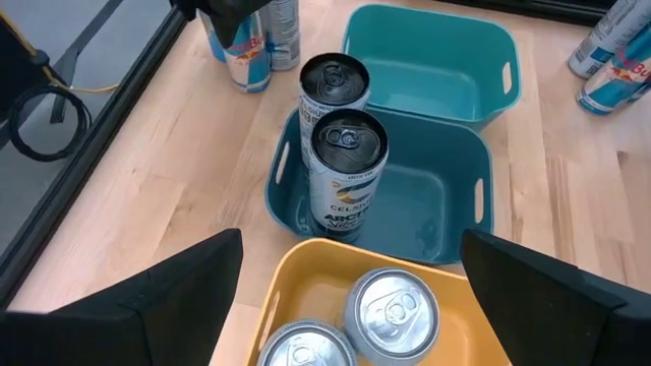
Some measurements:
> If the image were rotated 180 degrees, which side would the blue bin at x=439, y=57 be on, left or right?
left
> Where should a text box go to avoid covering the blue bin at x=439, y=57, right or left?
left
